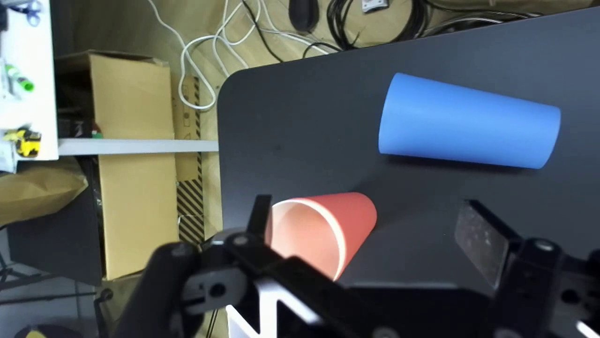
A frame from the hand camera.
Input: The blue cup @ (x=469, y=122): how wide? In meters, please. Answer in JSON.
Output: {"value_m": 0.07}
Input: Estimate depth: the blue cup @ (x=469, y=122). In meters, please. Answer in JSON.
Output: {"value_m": 0.33}
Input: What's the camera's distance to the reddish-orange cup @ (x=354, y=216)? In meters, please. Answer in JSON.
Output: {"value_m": 0.35}
